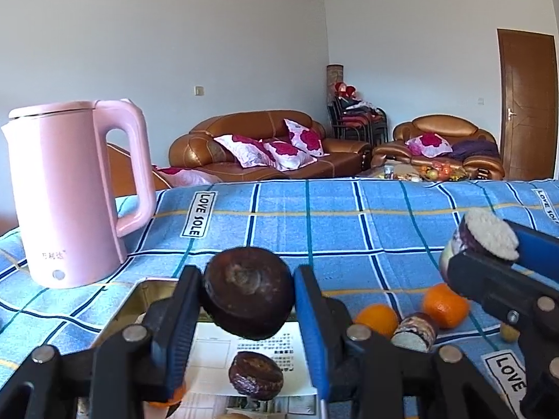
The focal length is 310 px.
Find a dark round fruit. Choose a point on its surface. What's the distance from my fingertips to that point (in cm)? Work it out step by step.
Where the fingertips would meet: pixel (246, 276), depth ~ 13.1 cm
Dark round fruit: pixel (248, 296), depth ~ 10.7 cm
Forward = object depth - fingertip depth = 10.7 - 13.1 = -2.4 cm
Right of the fingertips ~ 0.1 cm
Down from the fingertips ~ 0.1 cm
Total distance = sqrt(forward**2 + right**2 + down**2) = sqrt((-2.4)**2 + 0.1**2 + 0.1**2) = 2.4 cm
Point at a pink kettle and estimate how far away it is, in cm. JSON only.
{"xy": [72, 231], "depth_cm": 31.8}
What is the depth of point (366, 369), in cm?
6.3
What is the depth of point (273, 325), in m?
0.106
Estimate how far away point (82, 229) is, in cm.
32.5
